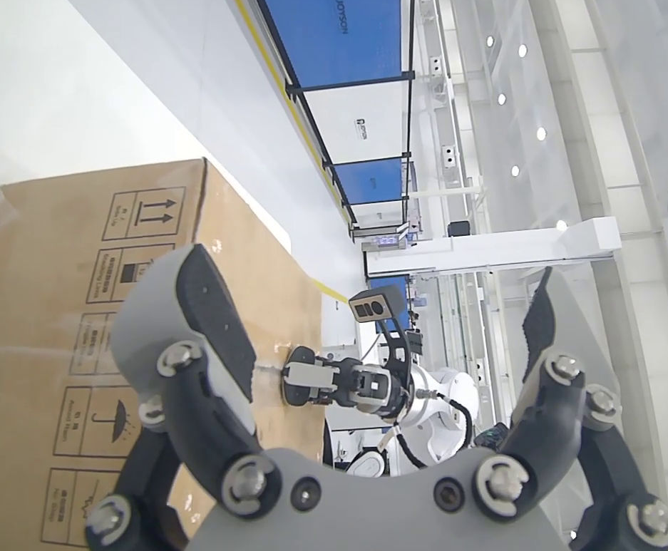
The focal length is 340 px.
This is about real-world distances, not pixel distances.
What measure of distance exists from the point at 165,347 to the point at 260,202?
2292 millimetres

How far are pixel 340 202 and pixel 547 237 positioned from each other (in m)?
3.525

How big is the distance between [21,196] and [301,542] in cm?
29.7

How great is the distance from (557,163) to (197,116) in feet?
19.267

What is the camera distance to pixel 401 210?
212.01 inches

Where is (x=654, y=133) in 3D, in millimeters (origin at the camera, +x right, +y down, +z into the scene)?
(4188, -1855, 3730)

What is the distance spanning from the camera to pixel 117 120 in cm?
36.1

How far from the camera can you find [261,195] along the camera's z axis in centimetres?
230.7

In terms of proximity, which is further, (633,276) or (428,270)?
(428,270)

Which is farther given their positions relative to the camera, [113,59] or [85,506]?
[113,59]

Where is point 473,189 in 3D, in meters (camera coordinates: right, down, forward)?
(2.789, -1.710, 6.458)

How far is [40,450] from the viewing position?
0.606 ft

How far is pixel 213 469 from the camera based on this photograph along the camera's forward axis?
0.225ft

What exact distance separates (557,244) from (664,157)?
1.959 metres

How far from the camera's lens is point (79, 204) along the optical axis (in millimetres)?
233

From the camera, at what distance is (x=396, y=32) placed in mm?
2339

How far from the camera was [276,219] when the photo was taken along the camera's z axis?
8.383 feet

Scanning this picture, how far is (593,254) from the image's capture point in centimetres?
459.2

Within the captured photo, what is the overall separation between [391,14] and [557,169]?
4.586 metres

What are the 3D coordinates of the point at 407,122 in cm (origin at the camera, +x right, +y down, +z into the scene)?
(74.1, -156.4, 331.6)

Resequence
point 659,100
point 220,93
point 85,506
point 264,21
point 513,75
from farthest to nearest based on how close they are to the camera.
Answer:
point 513,75, point 659,100, point 264,21, point 220,93, point 85,506

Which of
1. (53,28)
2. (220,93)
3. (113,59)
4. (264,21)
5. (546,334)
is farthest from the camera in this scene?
(264,21)

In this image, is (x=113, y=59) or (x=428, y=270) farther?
(x=428, y=270)
